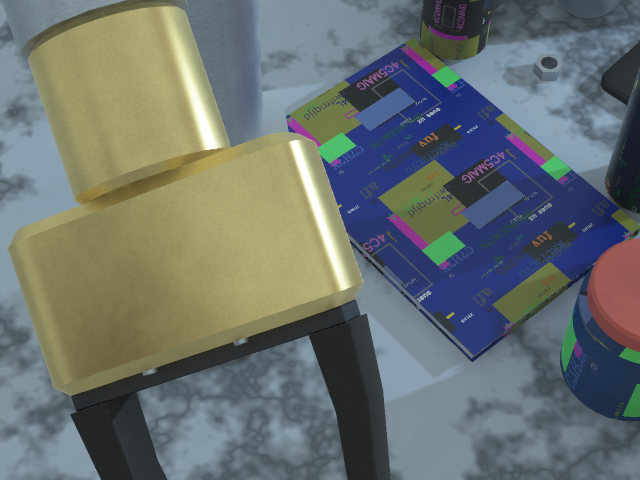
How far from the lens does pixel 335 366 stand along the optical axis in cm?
38.8

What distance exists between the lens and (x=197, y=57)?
16.11 inches

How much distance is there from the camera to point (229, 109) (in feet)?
1.994

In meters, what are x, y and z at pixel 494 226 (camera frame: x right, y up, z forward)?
(0.121, 0.009, 0.829)

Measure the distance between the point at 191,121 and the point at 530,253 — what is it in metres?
0.463

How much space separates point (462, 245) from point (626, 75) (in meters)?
0.209

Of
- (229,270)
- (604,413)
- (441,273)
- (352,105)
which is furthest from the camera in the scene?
(352,105)

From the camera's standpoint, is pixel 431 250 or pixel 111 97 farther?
pixel 431 250

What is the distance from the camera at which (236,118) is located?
617mm

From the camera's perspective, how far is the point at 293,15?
3.153 feet

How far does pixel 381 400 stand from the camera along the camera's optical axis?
15.95 inches

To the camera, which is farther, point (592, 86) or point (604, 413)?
point (592, 86)

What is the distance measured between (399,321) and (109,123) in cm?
43.6

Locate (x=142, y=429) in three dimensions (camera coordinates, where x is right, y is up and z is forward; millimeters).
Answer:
(-63, -68, 428)

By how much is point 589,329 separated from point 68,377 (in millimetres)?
387

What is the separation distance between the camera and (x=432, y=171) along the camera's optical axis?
85.7 cm

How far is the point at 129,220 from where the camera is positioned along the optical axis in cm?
39.3
